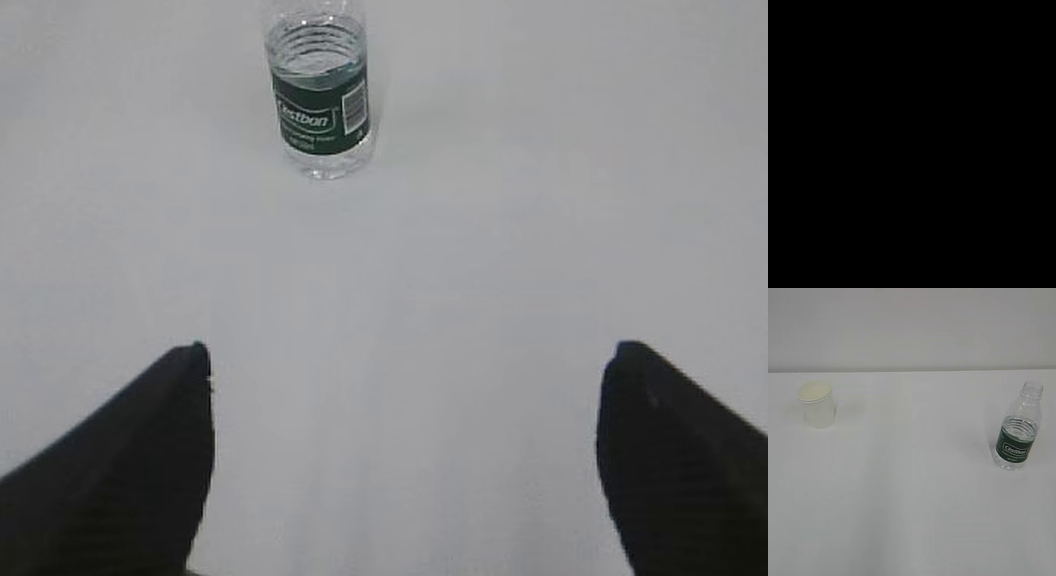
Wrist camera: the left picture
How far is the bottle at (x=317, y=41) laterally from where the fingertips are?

left by 4.0 cm

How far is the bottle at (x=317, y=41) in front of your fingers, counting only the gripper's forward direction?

approximately 30.9 cm

